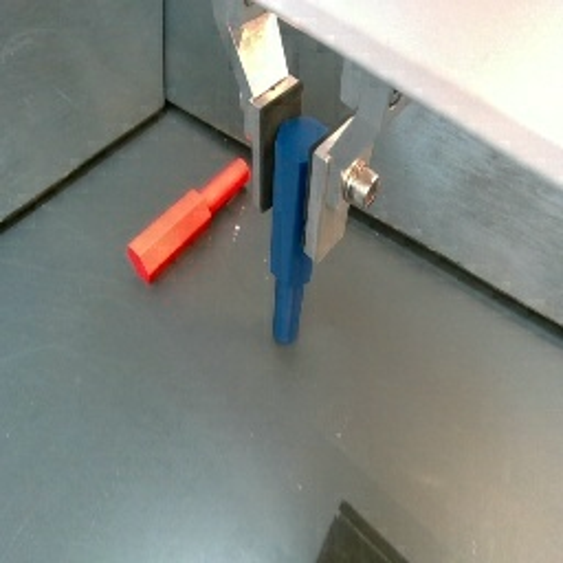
does the spot at column 436, row 317 sit further than 4 inches away from the lens
Answer yes or no. Yes.
Which lies at a shorter distance from the camera: the spot at column 34, row 370 or the spot at column 95, row 71? spot at column 34, row 370
Give the 3D distance separating the spot at column 34, row 370 and the spot at column 95, row 71. Answer in inches. 8.0
Depth order question: does the spot at column 49, row 535 come after the spot at column 319, row 58 going away from the camera? Answer yes or no. No.
depth check: the spot at column 416, row 330 vs the spot at column 243, row 172, which is farther spot at column 243, row 172
